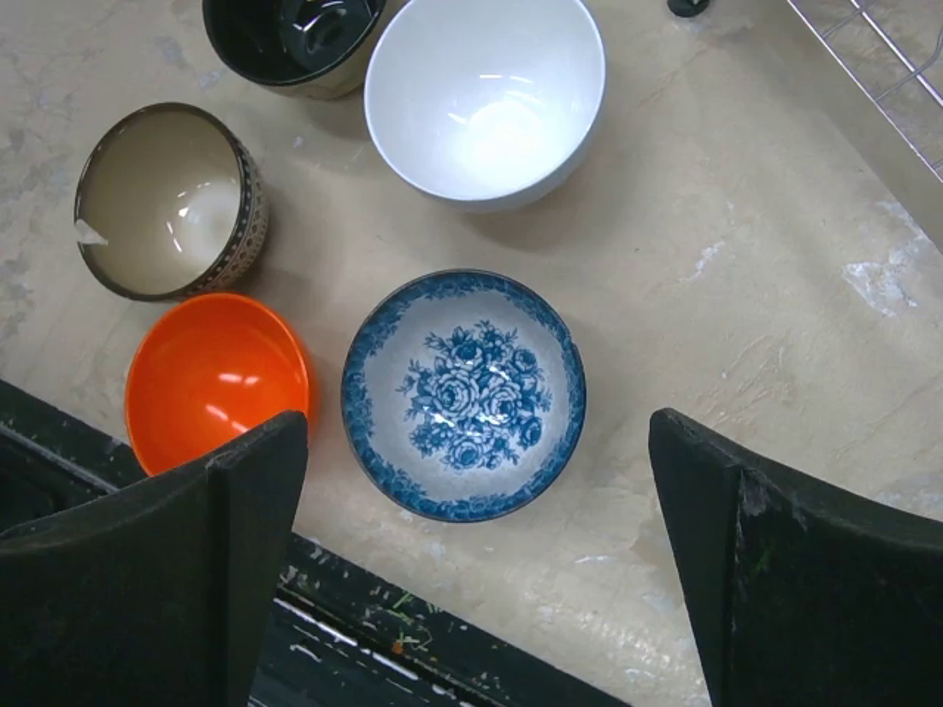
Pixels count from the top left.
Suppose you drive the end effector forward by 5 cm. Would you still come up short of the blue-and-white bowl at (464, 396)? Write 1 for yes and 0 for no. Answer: 1
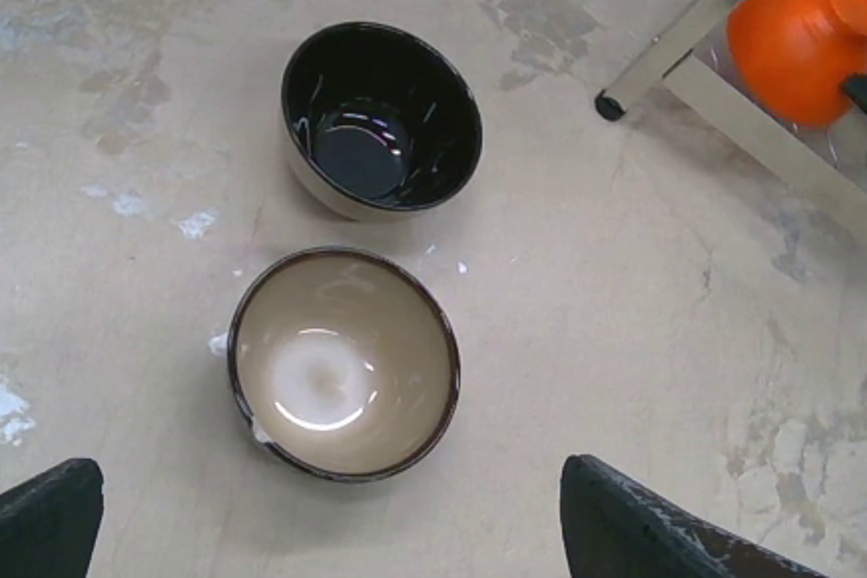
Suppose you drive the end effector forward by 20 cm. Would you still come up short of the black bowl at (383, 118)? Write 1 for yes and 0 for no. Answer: 1
